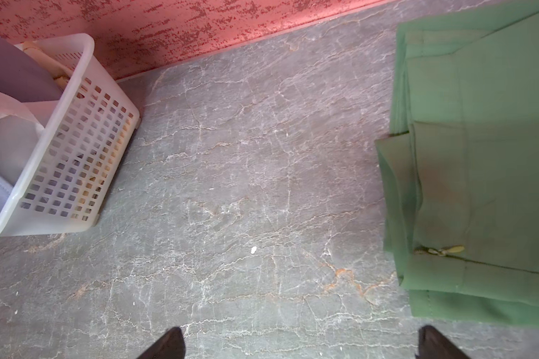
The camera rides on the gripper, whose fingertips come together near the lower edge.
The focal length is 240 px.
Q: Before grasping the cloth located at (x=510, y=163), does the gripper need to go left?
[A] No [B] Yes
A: [A]
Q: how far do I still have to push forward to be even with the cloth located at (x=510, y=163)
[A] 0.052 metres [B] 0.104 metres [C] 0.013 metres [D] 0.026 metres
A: [B]
